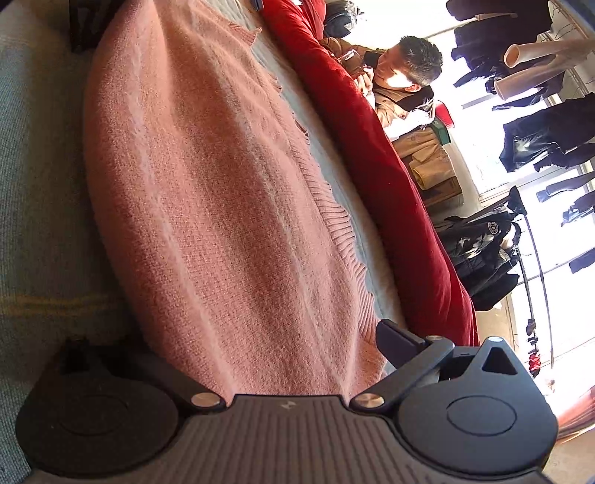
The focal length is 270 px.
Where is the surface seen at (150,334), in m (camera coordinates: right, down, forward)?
(-0.047, 0.027, 0.084)

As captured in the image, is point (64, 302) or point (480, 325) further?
point (480, 325)

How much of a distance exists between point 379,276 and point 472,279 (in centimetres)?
140.6

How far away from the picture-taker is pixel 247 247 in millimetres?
139

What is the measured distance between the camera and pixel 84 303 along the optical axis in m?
0.082

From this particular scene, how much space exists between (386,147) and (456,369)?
0.545 m

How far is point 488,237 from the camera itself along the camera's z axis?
108.7 centimetres

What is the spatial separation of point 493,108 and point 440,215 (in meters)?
1.040

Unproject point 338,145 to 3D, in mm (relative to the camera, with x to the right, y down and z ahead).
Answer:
(108, -234, 547)

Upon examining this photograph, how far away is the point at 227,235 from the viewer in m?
0.131

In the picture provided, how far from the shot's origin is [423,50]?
62.1 centimetres

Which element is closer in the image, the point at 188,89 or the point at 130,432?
the point at 130,432

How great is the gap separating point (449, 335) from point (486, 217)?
0.973 m

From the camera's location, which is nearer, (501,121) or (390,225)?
(390,225)

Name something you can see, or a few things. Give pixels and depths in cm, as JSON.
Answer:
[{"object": "long red blanket roll", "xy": [390, 185], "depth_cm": 51.2}, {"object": "person", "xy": [401, 85], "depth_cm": 76.1}]

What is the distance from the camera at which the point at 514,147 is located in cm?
122.8

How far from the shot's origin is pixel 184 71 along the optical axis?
0.452 feet

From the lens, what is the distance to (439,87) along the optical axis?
173.2cm
